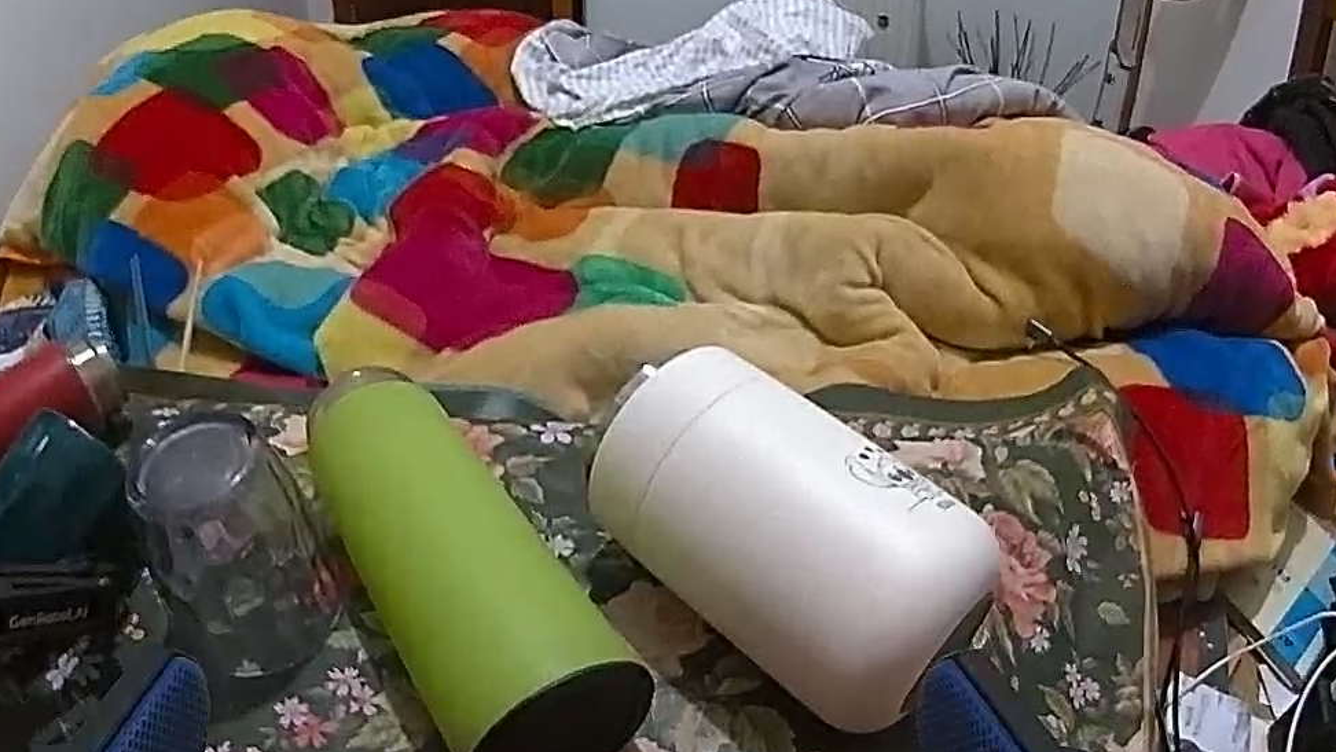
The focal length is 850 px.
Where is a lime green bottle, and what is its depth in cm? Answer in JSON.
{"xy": [466, 587], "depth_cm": 25.3}
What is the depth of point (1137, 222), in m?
0.520
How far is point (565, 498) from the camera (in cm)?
35.8
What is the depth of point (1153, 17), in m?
1.529
